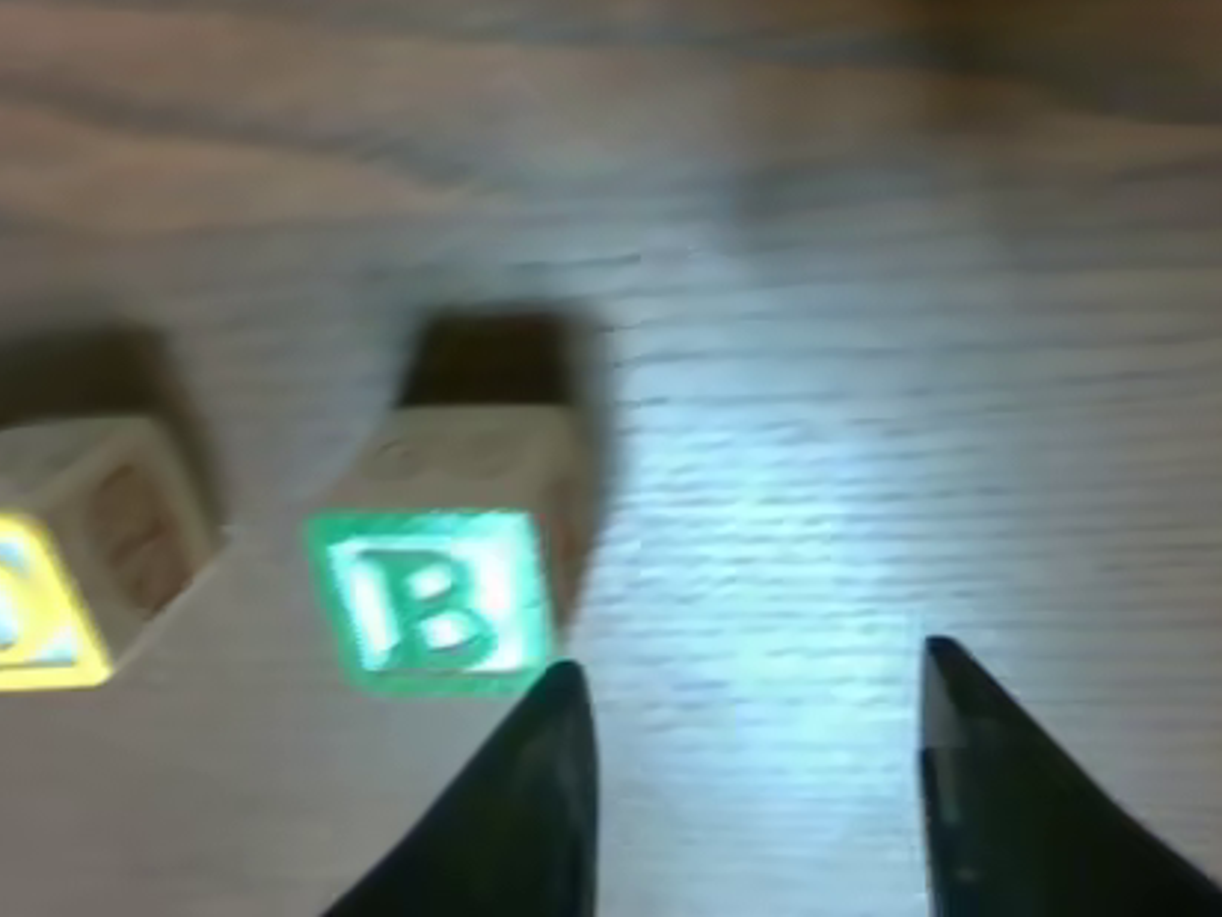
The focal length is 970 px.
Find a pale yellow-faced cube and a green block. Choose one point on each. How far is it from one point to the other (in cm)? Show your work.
Pale yellow-faced cube: pixel (28, 544), depth ~ 13.0 cm
Green block: pixel (428, 577), depth ~ 12.5 cm
Offset across the image ~ 5.6 cm
Depth offset = 13.0 - 12.5 = 0.5 cm
Distance = sqrt(offset across the image**2 + depth offset**2) = sqrt(5.6**2 + 0.5**2) = 5.6 cm
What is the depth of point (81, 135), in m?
0.136
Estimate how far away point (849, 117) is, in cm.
12.6
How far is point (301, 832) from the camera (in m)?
0.195
